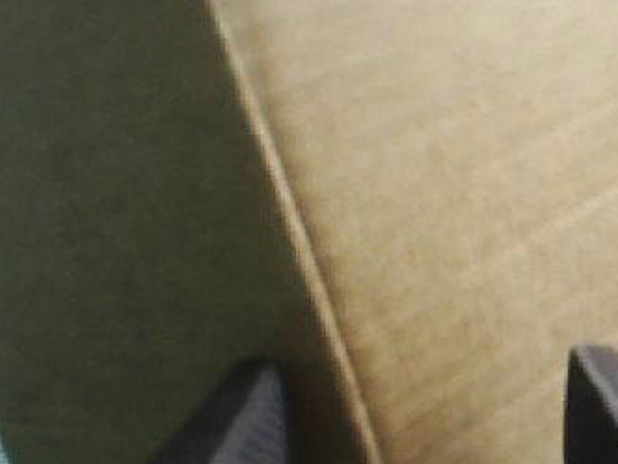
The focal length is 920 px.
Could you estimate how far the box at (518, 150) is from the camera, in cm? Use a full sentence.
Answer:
From the lens, the box at (518, 150) is about 13.9 cm away.
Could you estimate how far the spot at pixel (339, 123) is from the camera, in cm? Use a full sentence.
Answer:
From the lens, the spot at pixel (339, 123) is about 11.6 cm away.
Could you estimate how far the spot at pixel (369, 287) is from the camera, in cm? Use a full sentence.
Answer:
From the lens, the spot at pixel (369, 287) is about 11.9 cm away.
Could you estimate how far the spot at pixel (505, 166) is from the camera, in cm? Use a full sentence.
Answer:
From the lens, the spot at pixel (505, 166) is about 13.7 cm away.
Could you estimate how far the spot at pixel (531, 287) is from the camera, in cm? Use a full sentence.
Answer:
From the lens, the spot at pixel (531, 287) is about 14.0 cm away.
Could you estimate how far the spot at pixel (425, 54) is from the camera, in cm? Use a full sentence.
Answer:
From the lens, the spot at pixel (425, 54) is about 12.6 cm away.
